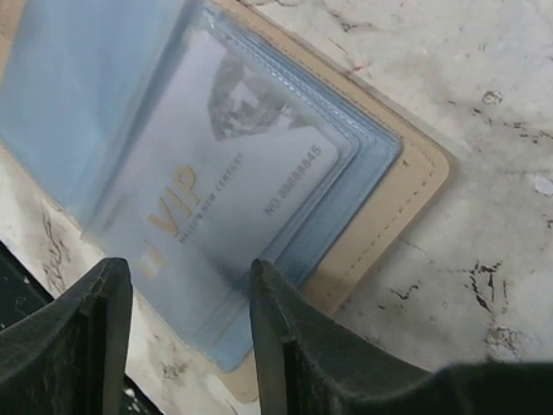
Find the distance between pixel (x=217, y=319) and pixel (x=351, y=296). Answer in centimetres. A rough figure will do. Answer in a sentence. The straight-line distance between pixel (x=217, y=319) and pixel (x=351, y=296) is 4 centimetres.
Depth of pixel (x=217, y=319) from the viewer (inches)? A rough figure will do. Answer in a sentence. Pixel (x=217, y=319) is at a depth of 7 inches.
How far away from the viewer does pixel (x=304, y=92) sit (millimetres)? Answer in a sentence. The camera sees pixel (x=304, y=92) at a depth of 147 millimetres.
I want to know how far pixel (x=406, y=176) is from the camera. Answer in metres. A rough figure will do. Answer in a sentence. Pixel (x=406, y=176) appears at a camera distance of 0.14 metres.
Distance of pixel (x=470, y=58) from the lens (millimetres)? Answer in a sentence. The depth of pixel (x=470, y=58) is 132 millimetres.
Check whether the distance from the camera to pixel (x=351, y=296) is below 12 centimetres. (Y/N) N.
